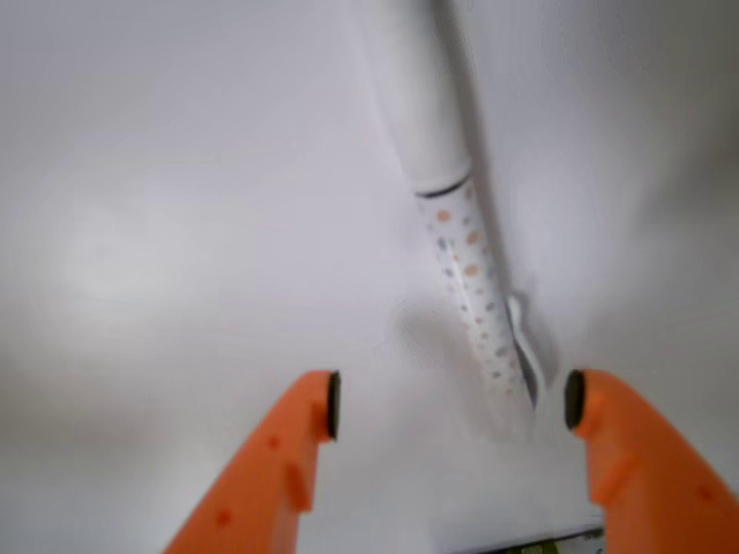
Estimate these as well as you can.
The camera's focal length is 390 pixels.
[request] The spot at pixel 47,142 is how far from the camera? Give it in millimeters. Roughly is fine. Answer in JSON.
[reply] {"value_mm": 68}
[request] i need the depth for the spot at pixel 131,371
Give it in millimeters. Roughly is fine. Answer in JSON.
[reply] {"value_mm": 101}
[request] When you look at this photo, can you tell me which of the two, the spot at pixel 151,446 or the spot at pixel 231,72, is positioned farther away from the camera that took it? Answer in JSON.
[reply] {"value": "spot at pixel 151,446"}
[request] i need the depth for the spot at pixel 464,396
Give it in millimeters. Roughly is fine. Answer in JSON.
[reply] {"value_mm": 113}
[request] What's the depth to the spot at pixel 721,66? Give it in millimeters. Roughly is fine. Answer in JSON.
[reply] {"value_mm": 65}
